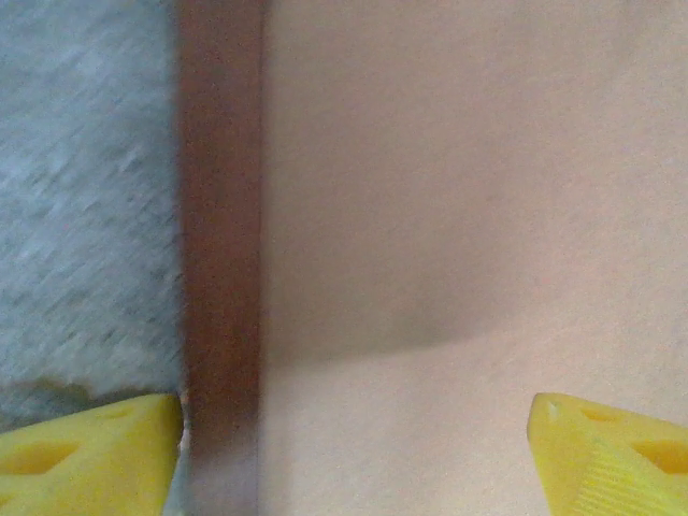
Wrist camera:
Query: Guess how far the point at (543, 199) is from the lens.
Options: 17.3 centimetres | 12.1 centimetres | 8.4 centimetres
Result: 12.1 centimetres
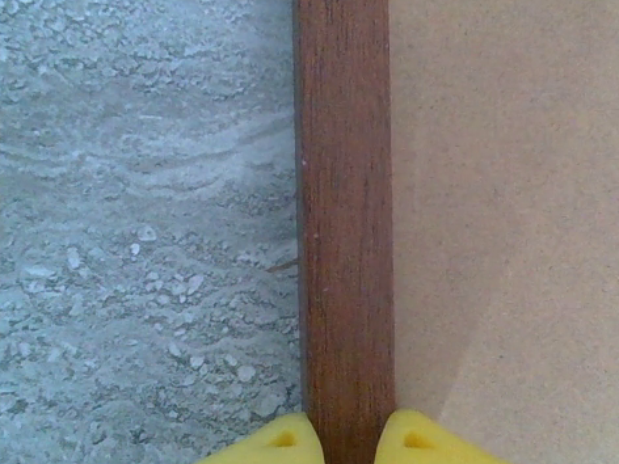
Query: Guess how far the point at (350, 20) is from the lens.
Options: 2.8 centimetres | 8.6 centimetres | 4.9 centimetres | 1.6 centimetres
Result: 8.6 centimetres
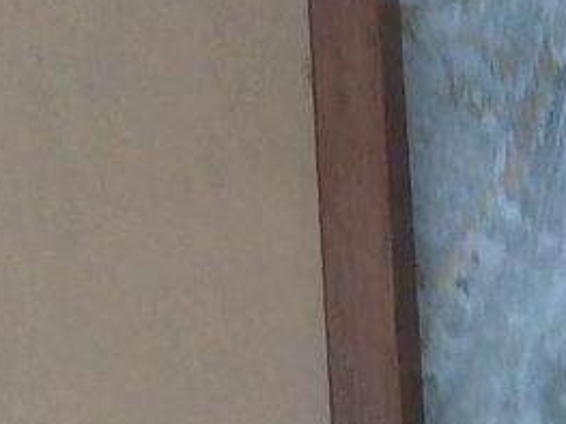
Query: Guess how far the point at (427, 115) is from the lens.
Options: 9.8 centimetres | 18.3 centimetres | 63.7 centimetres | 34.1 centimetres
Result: 18.3 centimetres
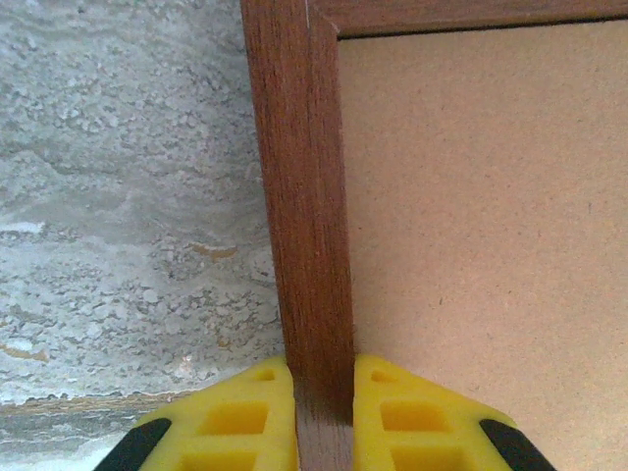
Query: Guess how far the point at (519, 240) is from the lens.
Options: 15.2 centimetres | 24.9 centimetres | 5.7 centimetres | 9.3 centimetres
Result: 9.3 centimetres
